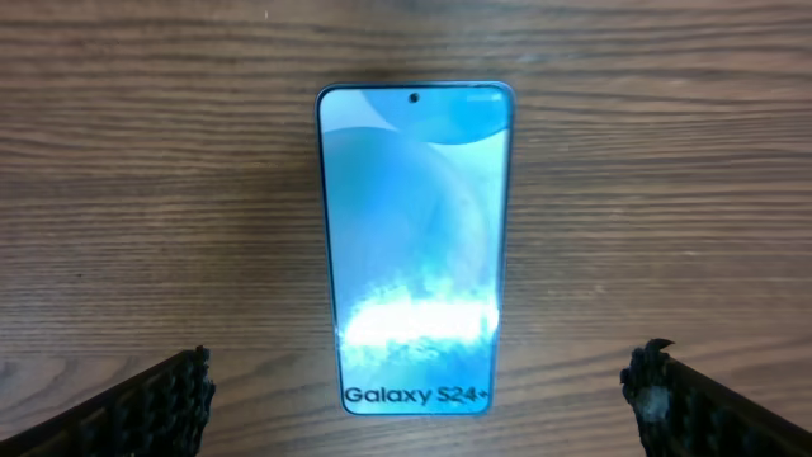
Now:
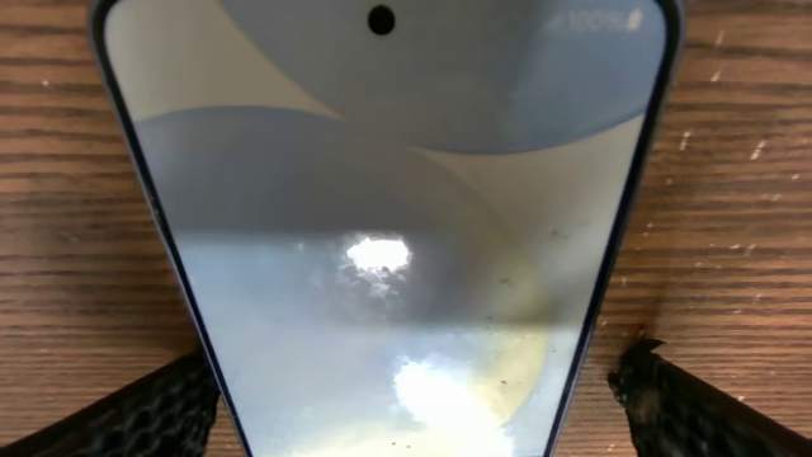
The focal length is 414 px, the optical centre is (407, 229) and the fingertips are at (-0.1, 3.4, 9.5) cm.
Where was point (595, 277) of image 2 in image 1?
[503, 202]
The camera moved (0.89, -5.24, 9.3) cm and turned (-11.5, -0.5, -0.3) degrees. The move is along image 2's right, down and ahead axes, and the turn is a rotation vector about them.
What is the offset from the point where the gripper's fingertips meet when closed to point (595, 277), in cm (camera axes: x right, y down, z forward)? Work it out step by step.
Match in image 1: (503, 202)
Lens distortion: small
With the camera's turn undone = (503, 202) rotated by (11.5, 0.5, 0.3) degrees = (511, 117)
Disparity in y = 117 - 277 = -160 px
Pixels from centre = 117 - 229 = -112 px
Depth = (focal length × move down - pixels from centre × move ahead) / disparity = (414 × (-5.24) - (-112) × 9.3) / (-160) = (-2169.36 - (-1041.6)) / (-160) = -1127.76 / (-160) = 7.0 cm
Right of the camera = (x - centre x) × depth / focal length = (595 - 407) × 7.0 / 414 = 3.2 cm
Down from the camera = (y - centre y) × depth / focal length = (277 - 229) × 7.0 / 414 = 0.8 cm
From the fingertips = (right, down, depth) - fingertips = (3.2, 0.8, 7.0) - (-0.1, 3.4, 9.5) = (3.3, -2.6, -2.5) cm
Between the fingers? no
